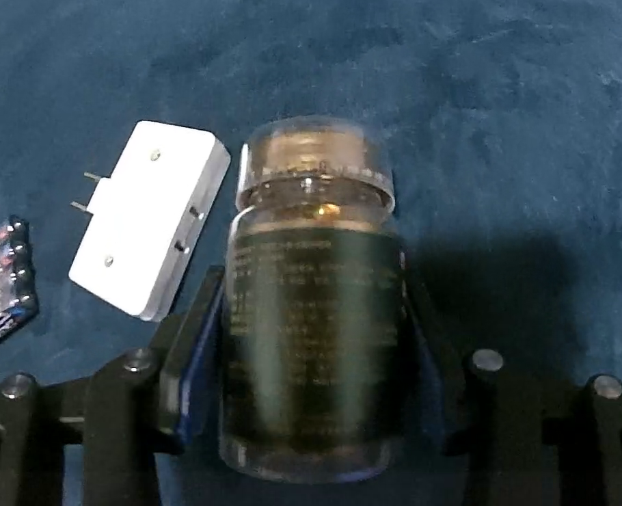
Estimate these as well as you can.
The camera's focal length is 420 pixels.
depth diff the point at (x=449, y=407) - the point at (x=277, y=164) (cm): -3.1
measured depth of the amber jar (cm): 8.2
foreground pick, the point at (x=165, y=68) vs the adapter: adapter
